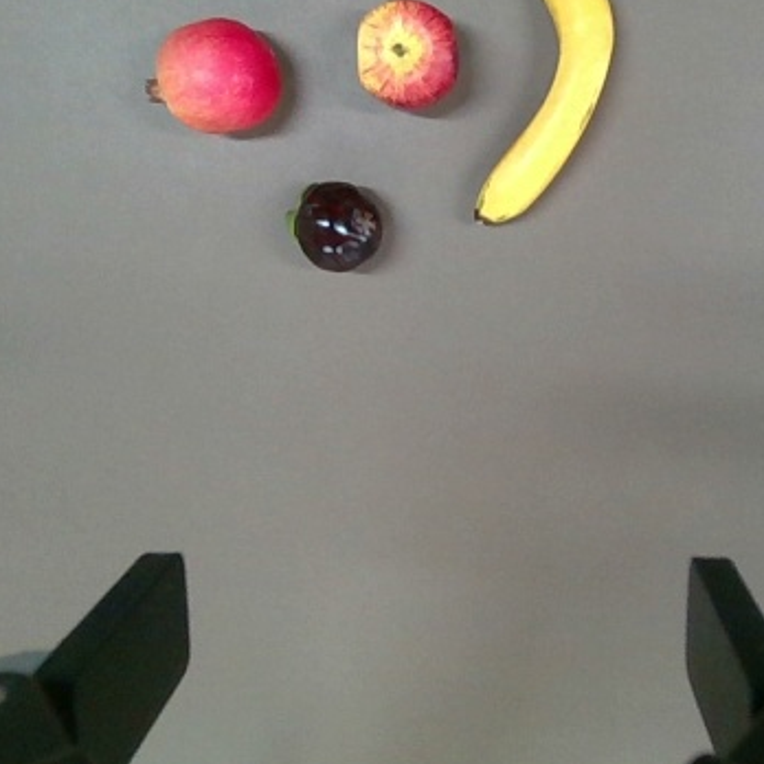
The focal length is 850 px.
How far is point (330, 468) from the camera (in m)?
0.640
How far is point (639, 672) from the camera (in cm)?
65.3
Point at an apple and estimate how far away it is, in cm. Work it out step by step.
Location: (407, 49)
Opposite edges: (358, 53), (455, 53)
Span in pixels = 455 - 358 = 97 px
Physical span ≈ 6.1 cm
Distance = focal length · physical span / span in pixels = 850 · 6.1 / 97 = 53.5 cm
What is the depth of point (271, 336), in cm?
62.8
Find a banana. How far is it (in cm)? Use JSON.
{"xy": [578, 5], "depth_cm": 55.7}
